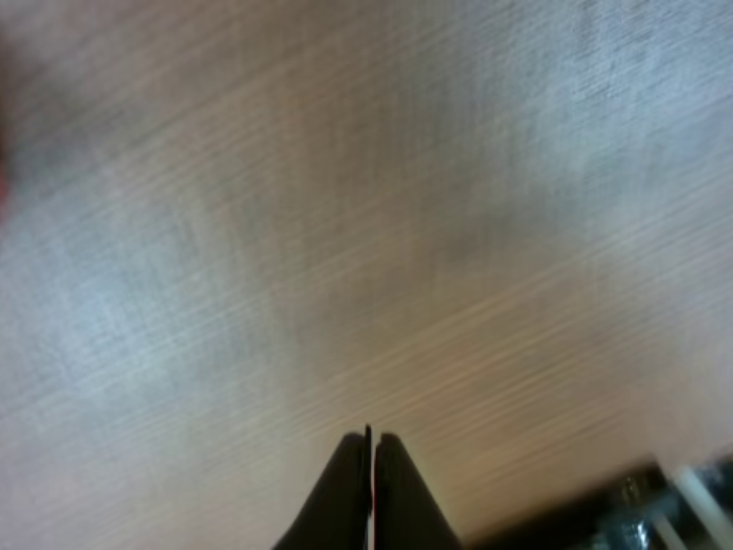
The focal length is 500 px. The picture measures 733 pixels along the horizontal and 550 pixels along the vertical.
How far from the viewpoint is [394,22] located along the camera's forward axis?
8.3 cm

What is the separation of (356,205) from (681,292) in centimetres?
12.4

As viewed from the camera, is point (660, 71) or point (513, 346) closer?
point (660, 71)

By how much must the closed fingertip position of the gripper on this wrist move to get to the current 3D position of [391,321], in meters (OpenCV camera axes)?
(0.006, -0.022, 0.041)

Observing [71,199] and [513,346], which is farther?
[513,346]

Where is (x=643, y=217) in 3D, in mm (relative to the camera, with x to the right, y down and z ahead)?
(75, -16, 133)

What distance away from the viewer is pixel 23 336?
0.355 feet

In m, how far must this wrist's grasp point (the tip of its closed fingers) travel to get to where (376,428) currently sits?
0.080

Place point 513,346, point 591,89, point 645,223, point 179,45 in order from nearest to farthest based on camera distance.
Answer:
point 179,45, point 591,89, point 645,223, point 513,346

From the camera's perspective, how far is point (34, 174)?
0.085 meters

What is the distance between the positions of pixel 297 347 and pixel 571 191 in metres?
0.080

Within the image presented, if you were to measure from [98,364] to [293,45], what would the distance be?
0.288 ft

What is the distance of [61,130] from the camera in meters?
0.082

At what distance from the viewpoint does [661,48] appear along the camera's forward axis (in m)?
0.099

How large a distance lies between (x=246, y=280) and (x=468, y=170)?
0.181 ft

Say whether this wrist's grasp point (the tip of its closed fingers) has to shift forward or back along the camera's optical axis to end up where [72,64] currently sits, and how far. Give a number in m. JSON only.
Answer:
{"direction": "back", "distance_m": 0.019}

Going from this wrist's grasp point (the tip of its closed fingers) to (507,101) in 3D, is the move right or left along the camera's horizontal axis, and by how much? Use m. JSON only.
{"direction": "right", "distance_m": 0.027}

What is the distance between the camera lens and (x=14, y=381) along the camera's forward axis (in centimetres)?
11.6

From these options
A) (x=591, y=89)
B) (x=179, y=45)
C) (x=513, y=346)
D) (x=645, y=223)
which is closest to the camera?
(x=179, y=45)

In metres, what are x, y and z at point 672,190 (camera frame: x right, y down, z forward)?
(0.081, -0.022, 0.128)

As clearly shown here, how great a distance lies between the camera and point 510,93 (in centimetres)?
9.8

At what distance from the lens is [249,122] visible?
3.49 inches

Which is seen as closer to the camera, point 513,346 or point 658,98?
point 658,98

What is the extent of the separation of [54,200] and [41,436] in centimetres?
7.6

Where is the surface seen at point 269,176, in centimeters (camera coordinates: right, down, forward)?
(-1.9, -1.9, 9.7)

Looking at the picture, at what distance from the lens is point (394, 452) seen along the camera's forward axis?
0.267 ft

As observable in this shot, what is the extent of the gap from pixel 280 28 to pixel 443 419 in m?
0.144
